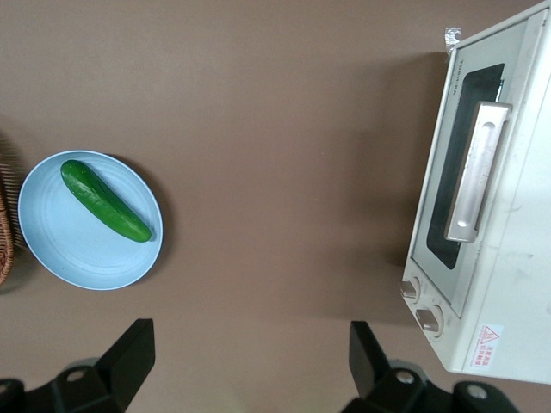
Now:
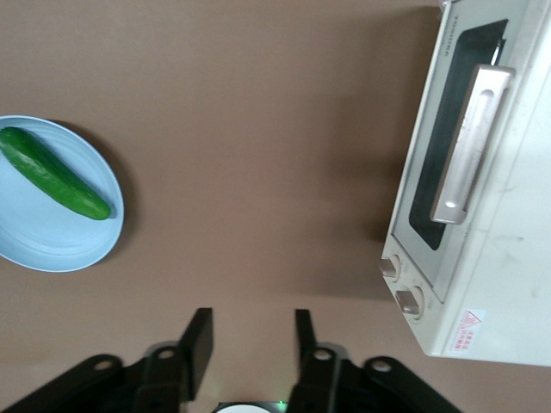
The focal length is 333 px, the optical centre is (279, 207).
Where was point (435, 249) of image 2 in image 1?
[451, 268]
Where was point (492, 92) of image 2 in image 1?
[493, 124]
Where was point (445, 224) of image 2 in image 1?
[459, 244]
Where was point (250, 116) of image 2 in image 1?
[278, 149]
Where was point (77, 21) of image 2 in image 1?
[134, 71]
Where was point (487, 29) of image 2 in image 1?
[488, 72]
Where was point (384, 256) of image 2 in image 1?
[404, 279]
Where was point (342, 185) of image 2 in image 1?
[362, 211]
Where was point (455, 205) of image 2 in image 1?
[466, 224]
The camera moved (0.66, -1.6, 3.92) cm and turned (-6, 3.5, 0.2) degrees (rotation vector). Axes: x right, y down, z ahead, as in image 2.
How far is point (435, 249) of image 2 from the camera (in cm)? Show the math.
Same point in image 1: (451, 268)
Lens distortion: small
With the camera's turn undone = (451, 268) rotated by (6, -3.5, -0.2) degrees = (424, 231)
Disparity in y = 231 − 249 = -18 px
Pixels from centre = 231 − 207 = 24 px
Depth = (focal length × move down − pixels from centre × move ahead) / disparity = (333 × (-1.6) − 24 × 3.92) / (-18) = (-532.8 − 94.08) / (-18) = -626.88 / (-18) = 34.8 cm
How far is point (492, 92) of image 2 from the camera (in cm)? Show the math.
Same point in image 1: (493, 124)
Lens distortion: small
With the camera's turn undone = (493, 124) rotated by (6, -3.5, -0.2) degrees = (471, 89)
Disparity in x = 471 − 492 = -21 px
Pixels from centre = 471 − 279 = 192 px
Depth = (focal length × move right − pixels from centre × move ahead) / disparity = (333 × 0.66 − 192 × 3.92) / (-21) = (219.78 − 752.64) / (-21) = -532.86 / (-21) = 25.4 cm
